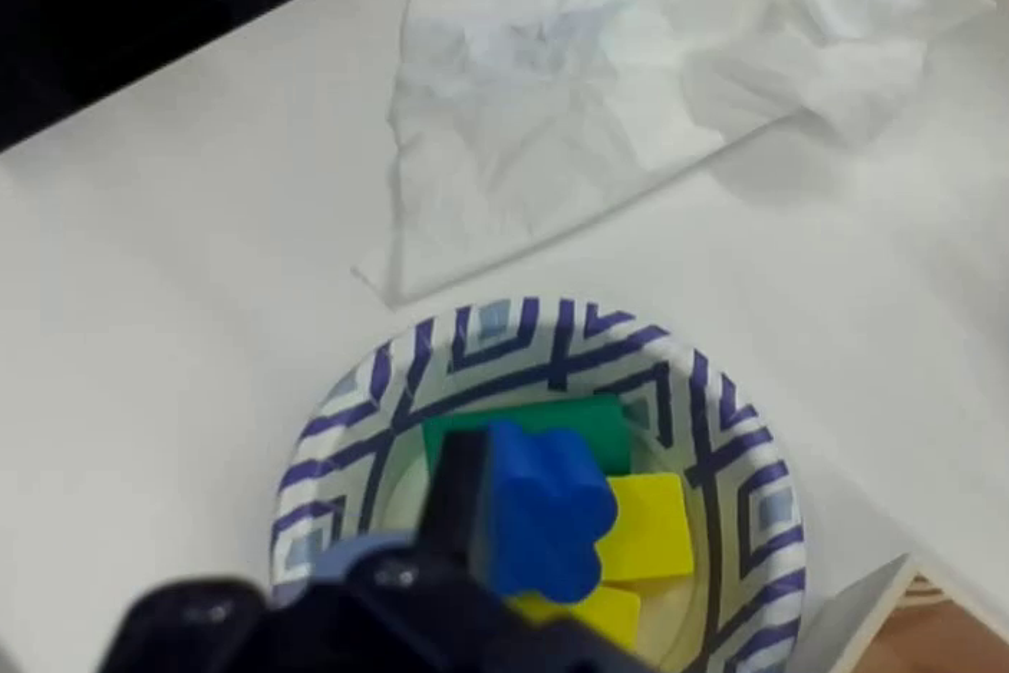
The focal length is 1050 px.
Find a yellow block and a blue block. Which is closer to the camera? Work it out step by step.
Yellow block: at (642, 550), depth ≈ 30.4 cm
Blue block: at (551, 511), depth ≈ 27.3 cm
Comparison: 27.3 < 30.4
Answer: blue block
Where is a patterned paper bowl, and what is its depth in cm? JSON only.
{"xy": [520, 349], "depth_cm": 32.5}
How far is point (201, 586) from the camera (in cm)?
10.8
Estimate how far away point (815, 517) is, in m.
0.35
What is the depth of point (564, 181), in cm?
37.9
